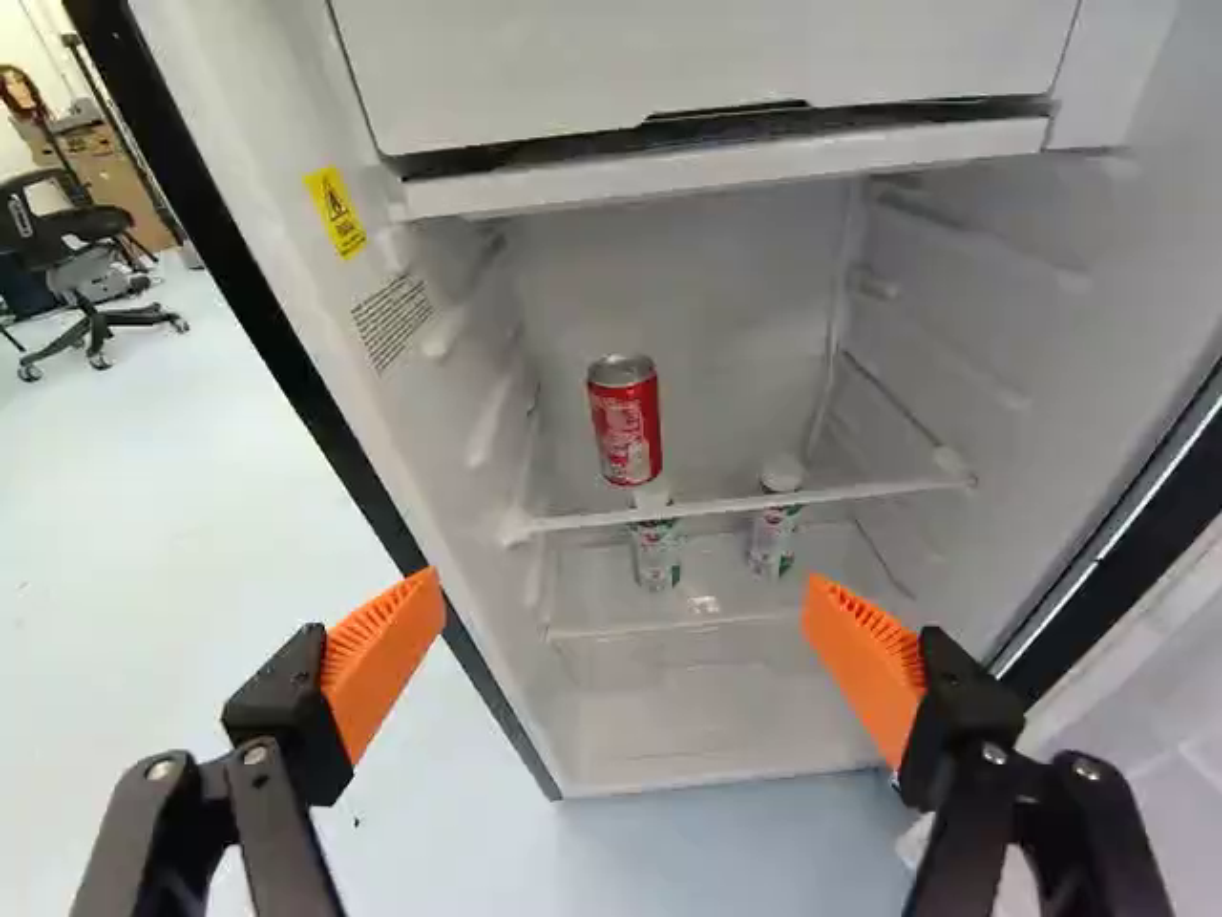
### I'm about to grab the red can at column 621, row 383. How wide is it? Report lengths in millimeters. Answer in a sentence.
The real-world width of the red can at column 621, row 383 is close to 53 millimeters.

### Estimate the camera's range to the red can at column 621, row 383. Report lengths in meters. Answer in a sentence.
In this image, the depth of the red can at column 621, row 383 is roughly 0.350 meters.

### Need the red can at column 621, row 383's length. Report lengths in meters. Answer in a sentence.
The longest side of the red can at column 621, row 383 is approximately 0.111 meters.

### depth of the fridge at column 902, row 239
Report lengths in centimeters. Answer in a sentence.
The z-distance from the camera to the fridge at column 902, row 239 is 42.9 centimeters.

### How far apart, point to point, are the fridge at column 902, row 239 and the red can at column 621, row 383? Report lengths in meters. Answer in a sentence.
The 3D distance between the fridge at column 902, row 239 and the red can at column 621, row 383 comes to 0.316 meters.

